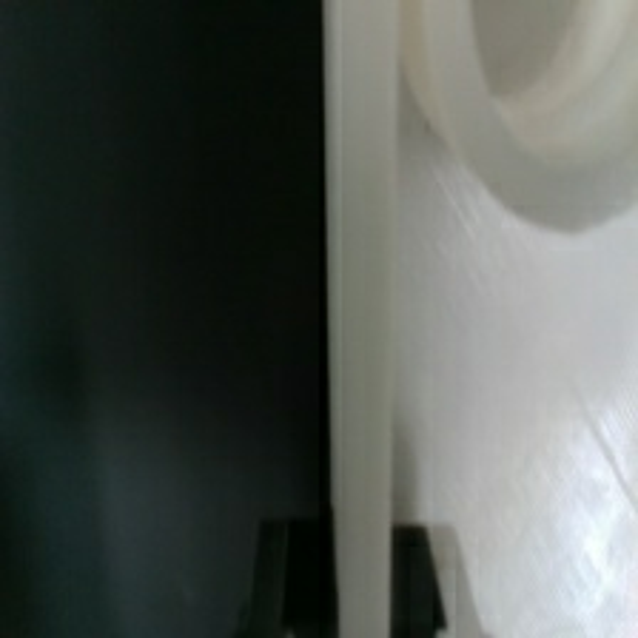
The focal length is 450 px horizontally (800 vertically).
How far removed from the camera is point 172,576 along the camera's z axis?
0.103m

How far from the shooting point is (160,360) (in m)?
0.093

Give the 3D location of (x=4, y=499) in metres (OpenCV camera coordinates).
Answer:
(-0.070, 0.023, 0.099)

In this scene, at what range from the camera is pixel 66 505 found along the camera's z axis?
0.327 ft

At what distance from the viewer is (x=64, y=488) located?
0.099m

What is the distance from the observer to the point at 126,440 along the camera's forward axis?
9.7cm

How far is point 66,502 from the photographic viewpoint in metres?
0.100

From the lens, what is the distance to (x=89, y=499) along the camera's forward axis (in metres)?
0.099

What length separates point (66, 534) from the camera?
0.101 m

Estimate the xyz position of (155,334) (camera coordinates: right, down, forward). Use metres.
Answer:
(-0.034, 0.002, 0.092)

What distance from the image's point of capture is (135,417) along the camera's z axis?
0.096 meters
